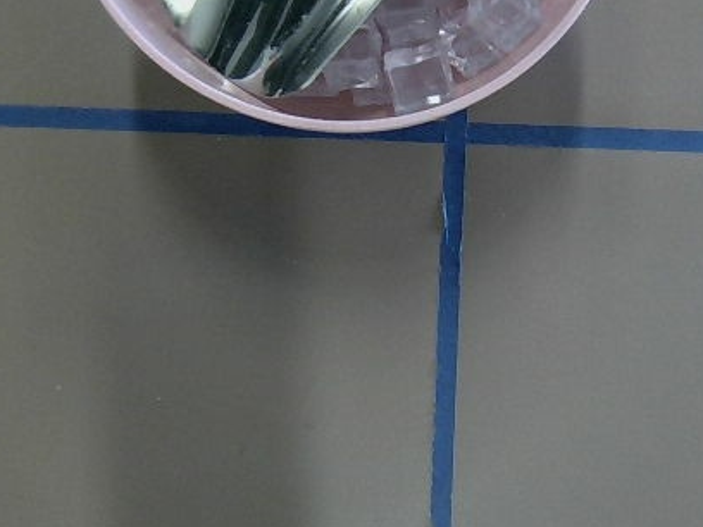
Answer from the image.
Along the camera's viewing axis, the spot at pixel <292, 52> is 0.310 meters out.
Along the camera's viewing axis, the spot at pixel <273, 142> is 0.377 meters out.
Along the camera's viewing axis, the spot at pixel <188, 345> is 0.379 meters out.
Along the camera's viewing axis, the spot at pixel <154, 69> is 0.381 meters out.
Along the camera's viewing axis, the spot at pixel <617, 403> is 0.363 meters out.
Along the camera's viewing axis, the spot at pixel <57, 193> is 0.384 meters out.
